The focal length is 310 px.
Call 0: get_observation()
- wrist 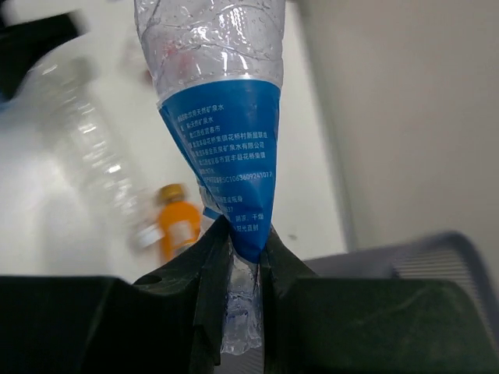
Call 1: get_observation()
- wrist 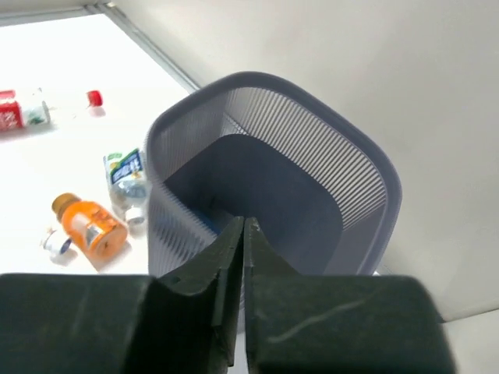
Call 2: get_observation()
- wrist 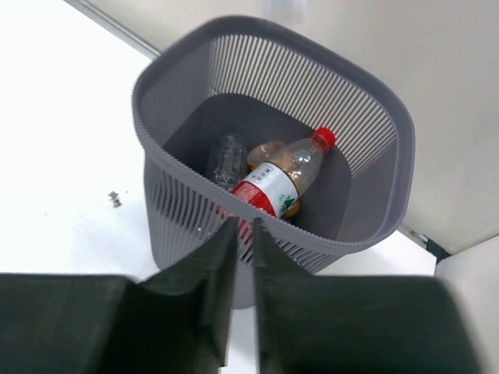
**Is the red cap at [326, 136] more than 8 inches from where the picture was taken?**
Yes

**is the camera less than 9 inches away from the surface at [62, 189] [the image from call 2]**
No

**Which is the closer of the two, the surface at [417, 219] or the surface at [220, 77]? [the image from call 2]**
Of the two, the surface at [417, 219] and the surface at [220, 77], the one nearest the camera is the surface at [220, 77].

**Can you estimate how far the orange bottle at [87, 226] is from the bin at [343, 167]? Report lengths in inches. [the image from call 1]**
The direct distance between the bin at [343, 167] and the orange bottle at [87, 226] works out to 14.5 inches.

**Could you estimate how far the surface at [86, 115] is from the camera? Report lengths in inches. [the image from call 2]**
The z-distance from the camera to the surface at [86, 115] is 22.3 inches.

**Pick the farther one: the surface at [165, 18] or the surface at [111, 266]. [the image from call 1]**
Out of the surface at [165, 18] and the surface at [111, 266], the one further from the camera is the surface at [165, 18].

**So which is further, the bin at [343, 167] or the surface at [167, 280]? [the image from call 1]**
Of the bin at [343, 167] and the surface at [167, 280], the more distant from the viewpoint is the bin at [343, 167].

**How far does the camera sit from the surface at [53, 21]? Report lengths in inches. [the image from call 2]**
The surface at [53, 21] is at a depth of 26.7 inches.

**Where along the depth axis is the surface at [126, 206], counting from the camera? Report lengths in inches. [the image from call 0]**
From the lens, the surface at [126, 206] is about 16.5 inches away.

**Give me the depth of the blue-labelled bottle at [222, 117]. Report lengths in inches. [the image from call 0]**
The image puts the blue-labelled bottle at [222, 117] at a depth of 4.2 inches.

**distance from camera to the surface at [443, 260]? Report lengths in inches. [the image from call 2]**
Measured from the camera, the surface at [443, 260] is 25.4 inches away.

